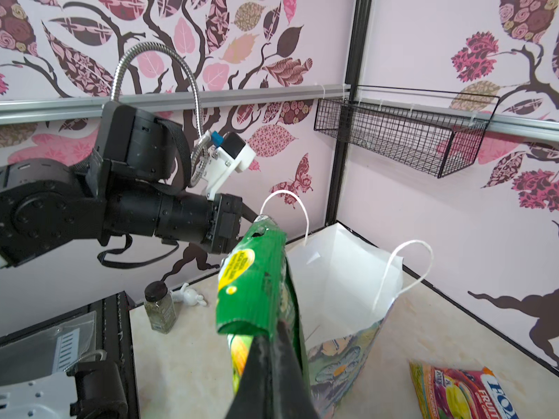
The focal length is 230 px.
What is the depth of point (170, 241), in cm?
27.4
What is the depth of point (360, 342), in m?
0.257
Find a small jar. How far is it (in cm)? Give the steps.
Pixel: (159, 309)
Edges: (152, 282), (166, 333)
Size in pixels = sqrt((166 - 152)^2 + (333 - 282)^2) = 53 px
True size: about 11.5 cm
Depth = focal length * true size / size in pixels = 230 * 11.5 / 53 = 49.9 cm
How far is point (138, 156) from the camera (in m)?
0.228
